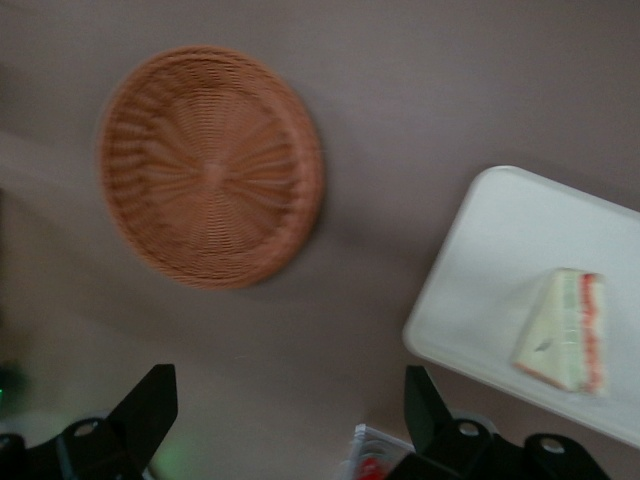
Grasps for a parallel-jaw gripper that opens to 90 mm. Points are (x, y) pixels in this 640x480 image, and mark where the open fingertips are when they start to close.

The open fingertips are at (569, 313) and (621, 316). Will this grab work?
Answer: No

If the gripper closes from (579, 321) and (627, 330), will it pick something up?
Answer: No

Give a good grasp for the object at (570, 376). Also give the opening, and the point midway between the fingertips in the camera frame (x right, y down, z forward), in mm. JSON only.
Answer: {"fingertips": [[562, 354], [609, 361]], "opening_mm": 54, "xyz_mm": [328, 140, 480]}

